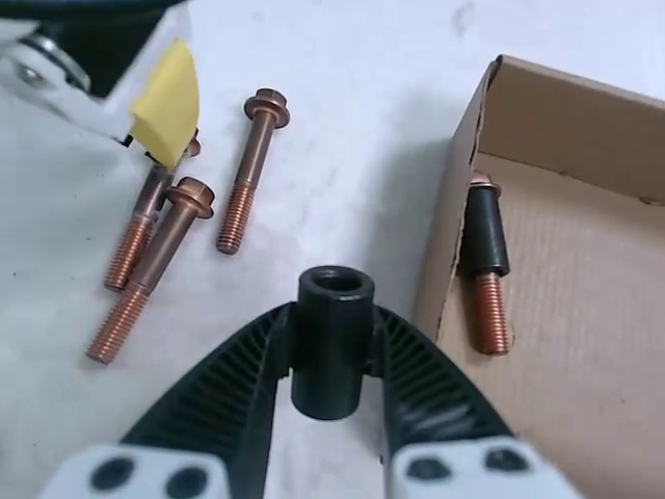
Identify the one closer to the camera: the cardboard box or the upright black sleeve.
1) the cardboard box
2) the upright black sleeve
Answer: 2
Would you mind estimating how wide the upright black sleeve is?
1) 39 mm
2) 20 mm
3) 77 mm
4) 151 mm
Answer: 2
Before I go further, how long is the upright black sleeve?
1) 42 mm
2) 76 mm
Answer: 1
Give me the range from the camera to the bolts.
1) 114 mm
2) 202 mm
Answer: 2
